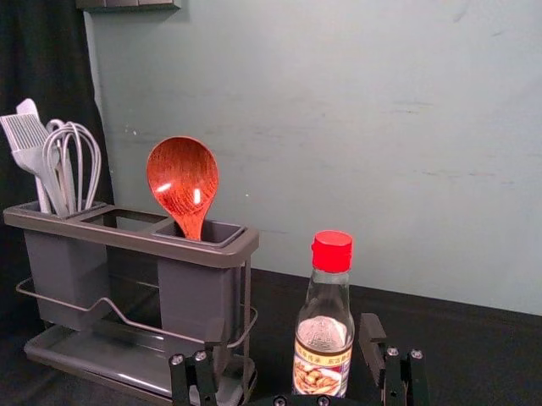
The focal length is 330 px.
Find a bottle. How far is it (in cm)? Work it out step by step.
Location: (325, 326)
Opposite edges: (299, 311), (352, 316)
Apparent span = sqrt((352 - 299)^2 + (316 - 311)^2) = 53 px
True span: about 4.1 cm
Depth = focal length * true span / apparent span = 330 * 4.1 / 53 = 25.5 cm
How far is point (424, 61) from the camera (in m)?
0.674
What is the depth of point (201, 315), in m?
0.265
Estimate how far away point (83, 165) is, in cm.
88.0
